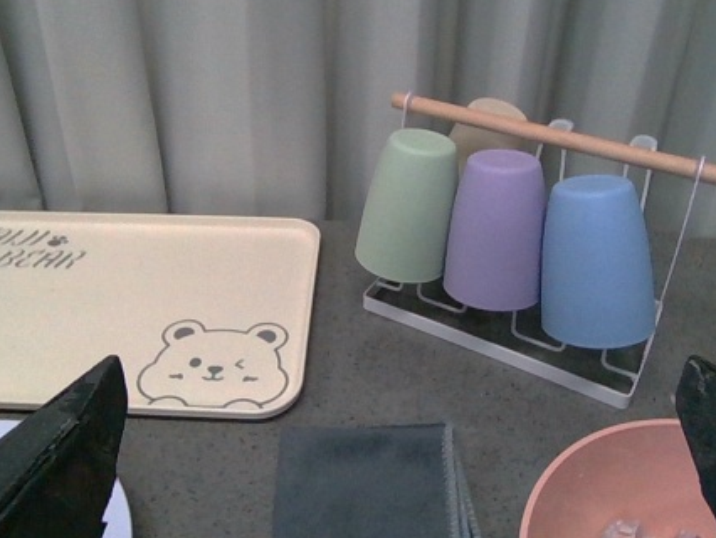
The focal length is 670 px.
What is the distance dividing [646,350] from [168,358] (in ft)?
1.24

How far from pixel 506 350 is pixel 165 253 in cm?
34.8

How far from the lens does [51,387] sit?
0.52 m

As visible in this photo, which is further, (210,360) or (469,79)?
(469,79)

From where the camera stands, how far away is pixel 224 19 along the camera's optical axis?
607 millimetres

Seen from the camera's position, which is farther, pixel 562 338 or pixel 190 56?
pixel 190 56

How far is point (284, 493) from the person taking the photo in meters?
0.44

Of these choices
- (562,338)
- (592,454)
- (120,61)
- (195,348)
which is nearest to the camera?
(592,454)

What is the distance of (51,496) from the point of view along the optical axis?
0.251 feet

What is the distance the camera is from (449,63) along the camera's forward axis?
680mm

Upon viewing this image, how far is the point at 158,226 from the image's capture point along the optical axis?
71.3cm

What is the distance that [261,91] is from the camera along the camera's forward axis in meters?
0.65

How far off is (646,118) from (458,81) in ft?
0.64

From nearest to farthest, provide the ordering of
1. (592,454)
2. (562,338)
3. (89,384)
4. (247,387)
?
1. (89,384)
2. (592,454)
3. (562,338)
4. (247,387)

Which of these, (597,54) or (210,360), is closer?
(210,360)

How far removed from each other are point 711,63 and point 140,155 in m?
0.59

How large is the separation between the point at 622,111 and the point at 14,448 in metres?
0.69

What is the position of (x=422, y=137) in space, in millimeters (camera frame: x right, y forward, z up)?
(50, 518, 103)

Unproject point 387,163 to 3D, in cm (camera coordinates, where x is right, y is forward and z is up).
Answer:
(2.2, 51.4, 8.1)

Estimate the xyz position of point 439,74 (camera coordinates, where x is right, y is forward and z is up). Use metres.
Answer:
(0.083, 0.677, 0.199)

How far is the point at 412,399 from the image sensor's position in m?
0.52

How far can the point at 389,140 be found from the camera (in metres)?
0.52

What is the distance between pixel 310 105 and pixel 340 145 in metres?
0.06
